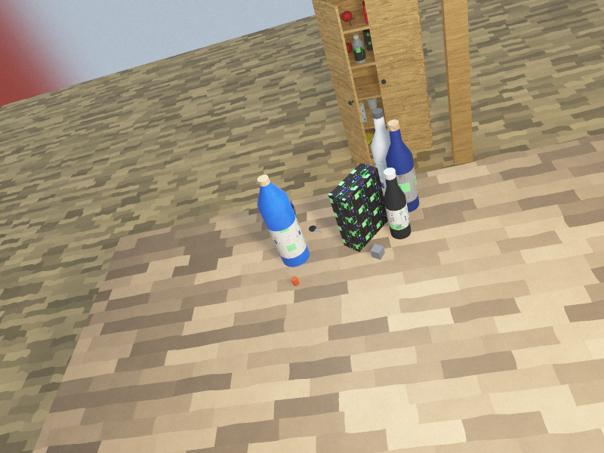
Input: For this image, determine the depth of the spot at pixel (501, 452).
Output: ~90cm
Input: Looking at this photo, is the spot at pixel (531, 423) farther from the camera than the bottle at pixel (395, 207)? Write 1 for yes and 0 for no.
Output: 0
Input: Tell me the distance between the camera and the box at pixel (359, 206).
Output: ~128cm
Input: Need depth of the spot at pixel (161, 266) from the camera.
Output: ~157cm
